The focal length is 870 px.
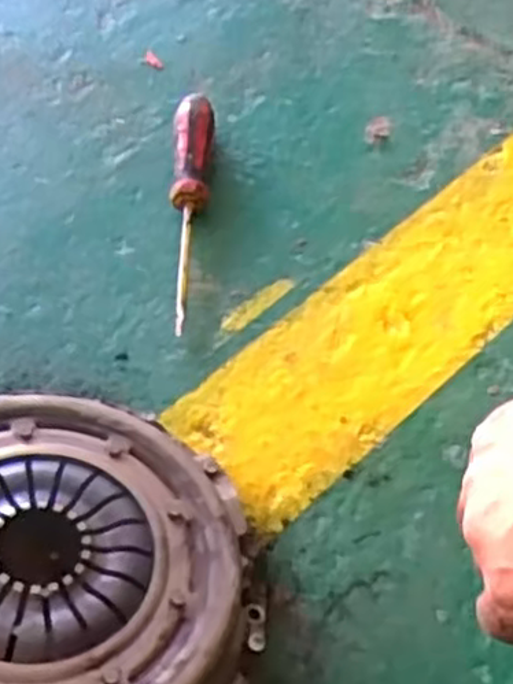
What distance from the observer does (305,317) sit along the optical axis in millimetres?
641

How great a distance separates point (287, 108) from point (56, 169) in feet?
0.666

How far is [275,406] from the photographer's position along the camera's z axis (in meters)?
0.605

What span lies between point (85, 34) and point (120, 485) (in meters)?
0.445

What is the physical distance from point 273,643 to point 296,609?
0.025m

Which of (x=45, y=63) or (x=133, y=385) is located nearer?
(x=133, y=385)

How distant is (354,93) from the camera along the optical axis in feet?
2.460

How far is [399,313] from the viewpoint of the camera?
64.3cm

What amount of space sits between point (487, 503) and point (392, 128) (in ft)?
1.513

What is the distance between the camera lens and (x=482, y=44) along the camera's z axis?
78.3 centimetres

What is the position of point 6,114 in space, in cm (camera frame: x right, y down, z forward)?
(-21.5, -19.5, 73.3)

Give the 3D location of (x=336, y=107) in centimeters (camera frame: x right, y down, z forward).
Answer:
(6.9, -20.2, 74.4)

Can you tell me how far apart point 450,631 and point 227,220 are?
33.6 centimetres

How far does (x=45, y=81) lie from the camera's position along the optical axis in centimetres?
74.8

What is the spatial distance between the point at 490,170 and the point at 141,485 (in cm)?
38.8

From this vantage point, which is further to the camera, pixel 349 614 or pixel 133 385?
pixel 133 385

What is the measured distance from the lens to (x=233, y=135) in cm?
72.4

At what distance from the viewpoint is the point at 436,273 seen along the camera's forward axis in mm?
662

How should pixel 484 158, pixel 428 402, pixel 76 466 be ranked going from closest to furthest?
pixel 76 466
pixel 428 402
pixel 484 158

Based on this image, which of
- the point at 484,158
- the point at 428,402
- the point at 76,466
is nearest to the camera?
the point at 76,466

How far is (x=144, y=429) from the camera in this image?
55.8cm

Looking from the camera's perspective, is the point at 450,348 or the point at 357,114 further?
the point at 357,114

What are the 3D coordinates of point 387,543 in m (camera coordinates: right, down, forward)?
(0.083, 0.127, 0.560)
